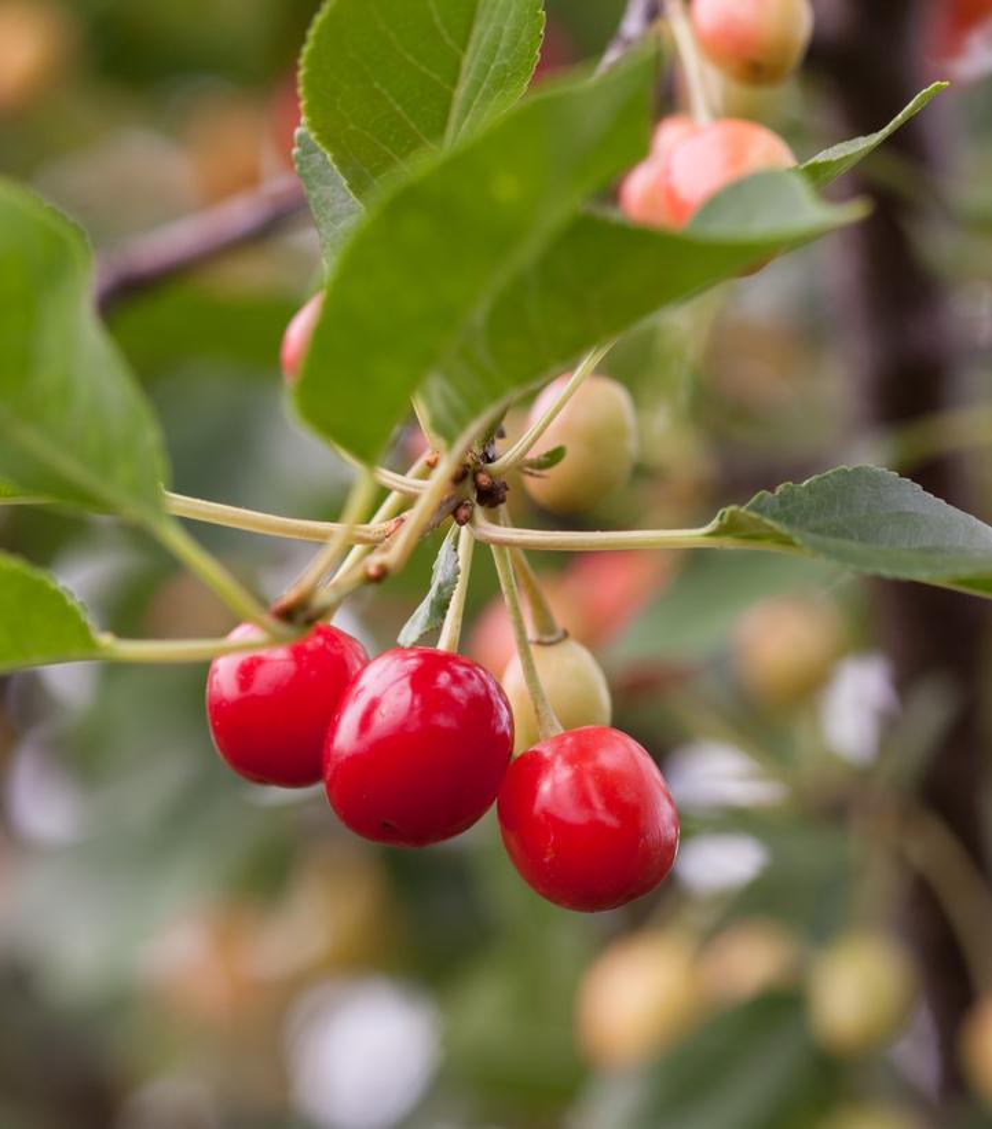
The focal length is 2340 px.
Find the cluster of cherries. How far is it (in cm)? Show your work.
Pixel: (446, 761)
Endpoints: (211, 674), (673, 847)
Size in pixels = √((673 − 211)² + (847 − 674)²) = 493 px
Actual size ≈ 4.8 cm
Depth = focal length × actual size / size in pixels = 2340 × 4.8 / 493 = 22.8 cm
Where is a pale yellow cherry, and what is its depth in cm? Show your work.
Pixel: (560, 688)
Endpoints: (513, 711), (601, 670)
Size in pixels = √((601 − 513)² + (711 − 670)²) = 97 px
Actual size ≈ 1.1 cm
Depth = focal length × actual size / size in pixels = 2340 × 1.1 / 97 = 26.5 cm
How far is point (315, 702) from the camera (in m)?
0.236
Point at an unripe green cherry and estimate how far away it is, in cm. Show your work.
Pixel: (585, 444)
Endpoints: (563, 512), (608, 377)
Size in pixels = √((608 − 563)² + (512 − 377)²) = 142 px
Actual size ≈ 1.6 cm
Depth = focal length × actual size / size in pixels = 2340 × 1.6 / 142 = 26.4 cm
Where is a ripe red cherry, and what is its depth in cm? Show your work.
Pixel: (417, 747)
Endpoints: (363, 836), (469, 659)
Size in pixels = √((469 − 363)² + (836 − 659)²) = 206 px
Actual size ≈ 2.0 cm
Depth = focal length × actual size / size in pixels = 2340 × 2.0 / 206 = 22.7 cm
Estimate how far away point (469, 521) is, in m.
0.231
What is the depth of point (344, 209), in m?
0.249
